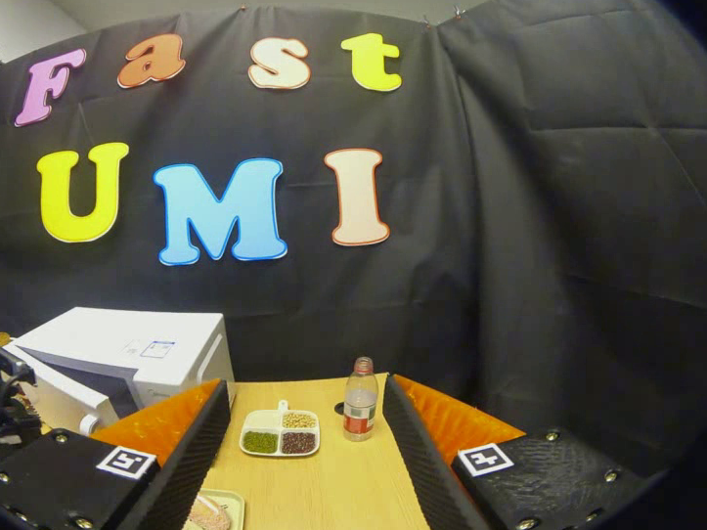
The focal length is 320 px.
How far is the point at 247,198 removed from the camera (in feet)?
2.47

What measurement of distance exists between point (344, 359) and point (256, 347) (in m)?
0.26

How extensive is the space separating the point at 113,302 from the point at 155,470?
2.773 ft

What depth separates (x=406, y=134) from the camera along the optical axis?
0.83m

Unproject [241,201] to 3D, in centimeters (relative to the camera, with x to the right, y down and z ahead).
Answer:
(-28.7, -18.5, 74.8)

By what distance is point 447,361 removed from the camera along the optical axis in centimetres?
91.3

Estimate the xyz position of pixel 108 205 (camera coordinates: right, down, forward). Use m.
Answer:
(-0.639, -0.174, 0.618)

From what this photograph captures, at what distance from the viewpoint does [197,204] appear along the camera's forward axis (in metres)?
0.71

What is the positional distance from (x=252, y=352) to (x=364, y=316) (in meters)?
0.34

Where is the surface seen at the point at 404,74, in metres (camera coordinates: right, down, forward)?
(0.191, -0.684, 0.821)

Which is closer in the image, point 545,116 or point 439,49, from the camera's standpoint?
point 545,116

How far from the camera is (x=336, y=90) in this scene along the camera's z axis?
77.9 centimetres

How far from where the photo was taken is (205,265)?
738 mm

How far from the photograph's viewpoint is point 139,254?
2.208ft

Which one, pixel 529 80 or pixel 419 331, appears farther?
pixel 419 331

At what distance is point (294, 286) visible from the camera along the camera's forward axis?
816 mm

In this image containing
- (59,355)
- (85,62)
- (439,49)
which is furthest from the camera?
(439,49)

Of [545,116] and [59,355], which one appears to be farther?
[545,116]

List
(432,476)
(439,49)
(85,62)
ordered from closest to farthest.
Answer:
(432,476), (85,62), (439,49)

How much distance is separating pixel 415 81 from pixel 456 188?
42.1 centimetres

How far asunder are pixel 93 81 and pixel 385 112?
920 millimetres

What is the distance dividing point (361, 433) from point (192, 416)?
1.690 feet

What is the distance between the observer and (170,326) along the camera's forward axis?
0.52 meters
